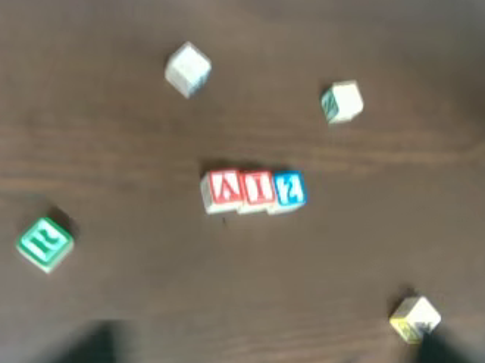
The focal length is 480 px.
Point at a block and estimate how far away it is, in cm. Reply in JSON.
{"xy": [46, 243], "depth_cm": 35.8}
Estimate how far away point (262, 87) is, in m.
0.51
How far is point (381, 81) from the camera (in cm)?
56.8
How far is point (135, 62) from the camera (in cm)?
46.4
